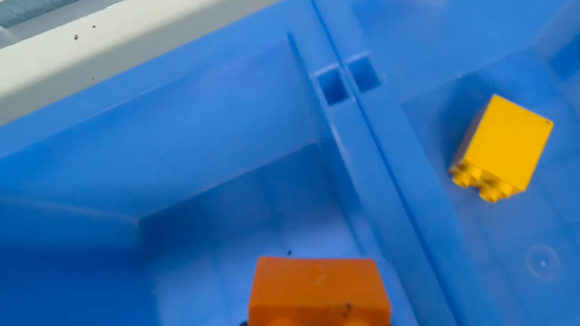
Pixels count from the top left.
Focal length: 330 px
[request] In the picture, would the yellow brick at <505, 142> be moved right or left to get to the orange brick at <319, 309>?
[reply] left
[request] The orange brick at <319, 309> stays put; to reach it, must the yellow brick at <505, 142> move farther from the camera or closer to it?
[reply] closer
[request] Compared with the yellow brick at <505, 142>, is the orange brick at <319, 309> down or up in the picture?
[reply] down
